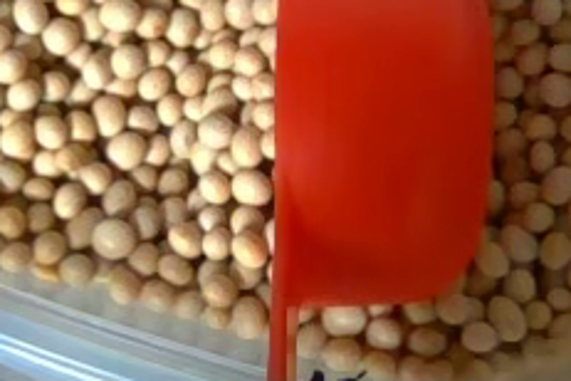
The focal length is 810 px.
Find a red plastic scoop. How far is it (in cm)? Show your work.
Location: (384, 23)
Endpoints: (275, 179), (485, 186)
Span in pixels = √((485 − 275)² + (186 − 179)²) = 210 px
Actual span ≈ 2.8 cm
Distance from the camera = focal length × actual span ÷ span in pixels = 810 × 2.8 ÷ 210 = 10.8 cm
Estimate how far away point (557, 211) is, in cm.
14.5
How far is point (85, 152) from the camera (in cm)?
15.1
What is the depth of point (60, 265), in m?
0.15
